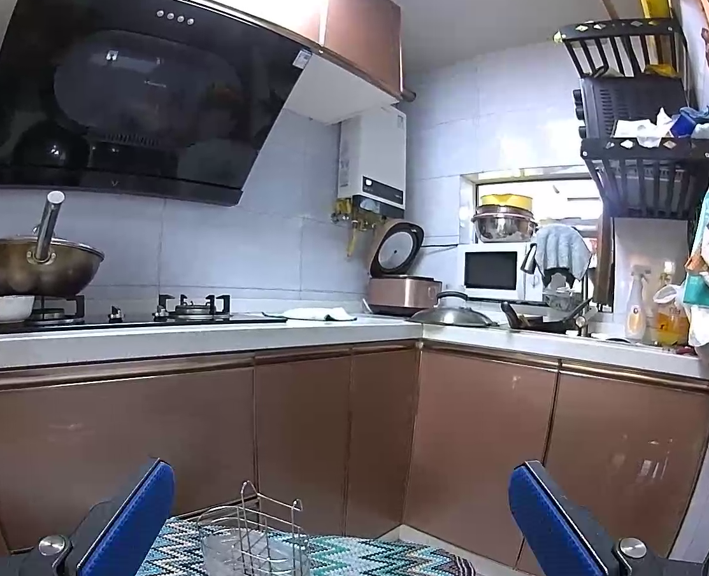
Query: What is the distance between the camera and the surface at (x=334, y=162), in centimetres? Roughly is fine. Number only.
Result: 170
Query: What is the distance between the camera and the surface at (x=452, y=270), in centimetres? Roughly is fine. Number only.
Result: 175
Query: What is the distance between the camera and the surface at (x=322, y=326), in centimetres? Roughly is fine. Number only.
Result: 90
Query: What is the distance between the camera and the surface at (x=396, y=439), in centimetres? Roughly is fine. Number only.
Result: 113
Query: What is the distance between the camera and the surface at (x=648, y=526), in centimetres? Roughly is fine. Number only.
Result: 66
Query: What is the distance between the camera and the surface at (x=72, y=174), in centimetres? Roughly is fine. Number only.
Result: 88
